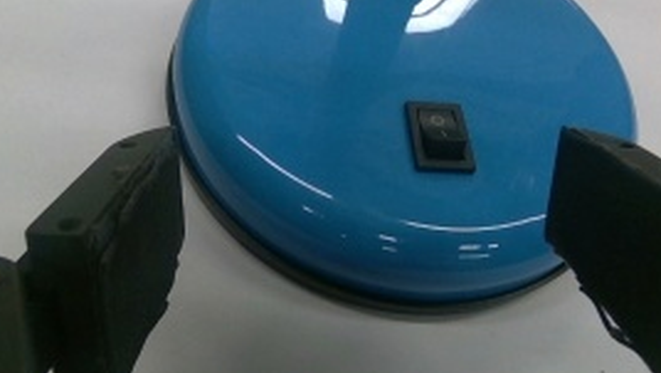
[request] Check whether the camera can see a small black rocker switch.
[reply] yes
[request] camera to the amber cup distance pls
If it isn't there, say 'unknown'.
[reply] unknown
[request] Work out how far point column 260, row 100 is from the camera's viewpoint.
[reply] 5.4 inches
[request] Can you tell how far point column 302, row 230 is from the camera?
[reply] 5.0 inches
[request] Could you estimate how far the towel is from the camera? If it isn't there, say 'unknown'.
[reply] unknown
